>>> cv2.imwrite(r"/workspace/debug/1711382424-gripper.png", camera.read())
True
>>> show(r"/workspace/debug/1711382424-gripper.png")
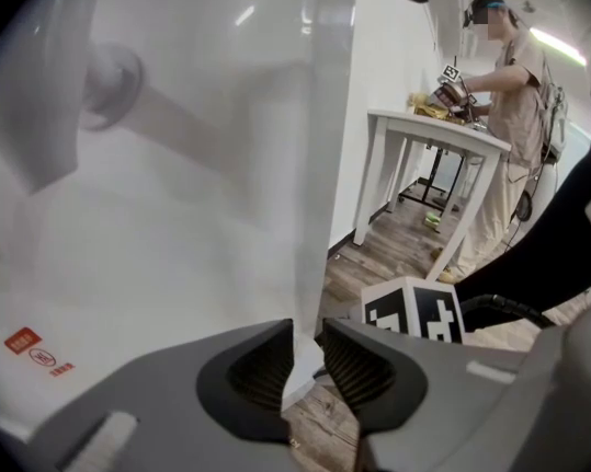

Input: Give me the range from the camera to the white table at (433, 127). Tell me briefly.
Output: Close to 17.7 inches.
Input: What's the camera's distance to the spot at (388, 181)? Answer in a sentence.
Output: It's about 46.6 inches away.
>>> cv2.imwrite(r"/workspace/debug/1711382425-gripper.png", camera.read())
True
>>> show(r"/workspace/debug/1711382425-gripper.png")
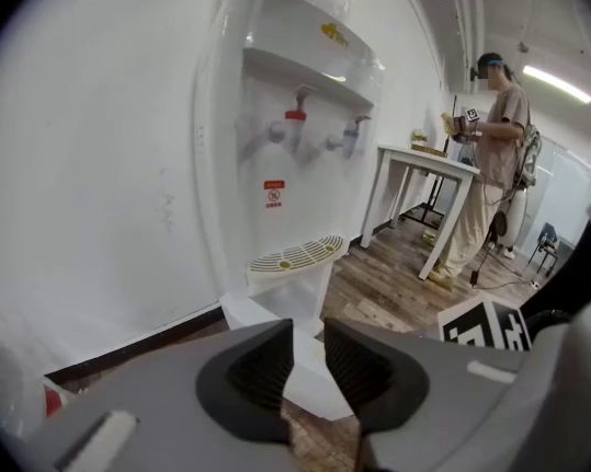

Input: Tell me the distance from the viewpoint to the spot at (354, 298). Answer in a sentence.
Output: It's about 30.4 inches away.
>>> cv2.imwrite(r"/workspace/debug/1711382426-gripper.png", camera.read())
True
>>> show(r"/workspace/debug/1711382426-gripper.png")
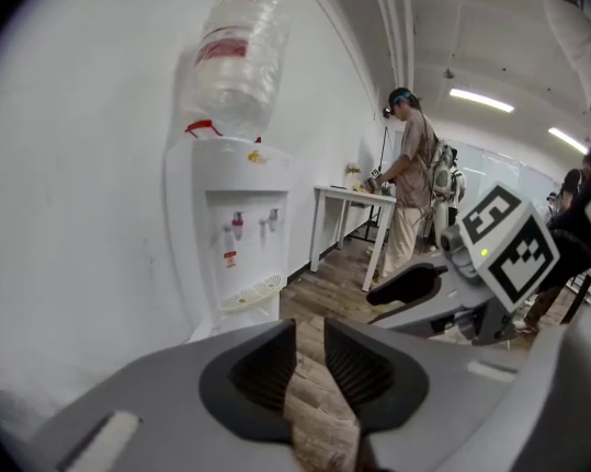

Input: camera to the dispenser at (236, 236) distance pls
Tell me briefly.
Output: 14.3 inches.
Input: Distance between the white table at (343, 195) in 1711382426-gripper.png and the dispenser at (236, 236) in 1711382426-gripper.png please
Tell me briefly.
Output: Just about 37.5 inches.
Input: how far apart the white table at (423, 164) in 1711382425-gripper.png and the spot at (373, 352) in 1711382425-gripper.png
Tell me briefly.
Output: Somewhere around 42.1 inches.
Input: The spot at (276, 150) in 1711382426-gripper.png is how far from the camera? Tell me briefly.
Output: Around 15.4 inches.
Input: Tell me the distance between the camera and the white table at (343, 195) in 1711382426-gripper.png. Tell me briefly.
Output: Close to 44.6 inches.
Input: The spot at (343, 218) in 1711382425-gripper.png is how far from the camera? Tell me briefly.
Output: Estimated at 14.4 inches.
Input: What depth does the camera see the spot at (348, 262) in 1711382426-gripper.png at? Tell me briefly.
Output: Looks like 67.1 inches.
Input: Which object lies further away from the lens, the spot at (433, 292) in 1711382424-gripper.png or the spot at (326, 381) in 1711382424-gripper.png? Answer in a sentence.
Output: That would be the spot at (326, 381) in 1711382424-gripper.png.
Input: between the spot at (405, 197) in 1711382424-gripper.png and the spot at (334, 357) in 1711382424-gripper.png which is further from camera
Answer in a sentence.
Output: It's the spot at (405, 197) in 1711382424-gripper.png.
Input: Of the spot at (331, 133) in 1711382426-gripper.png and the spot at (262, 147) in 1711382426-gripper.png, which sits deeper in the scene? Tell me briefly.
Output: The spot at (331, 133) in 1711382426-gripper.png, I'd say.
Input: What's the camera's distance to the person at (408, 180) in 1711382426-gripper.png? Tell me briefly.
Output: Close to 37.2 inches.
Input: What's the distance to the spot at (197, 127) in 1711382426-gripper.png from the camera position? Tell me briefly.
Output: Roughly 12.8 inches from the viewpoint.
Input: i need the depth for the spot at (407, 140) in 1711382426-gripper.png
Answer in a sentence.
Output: The spot at (407, 140) in 1711382426-gripper.png sits about 33.5 inches away.
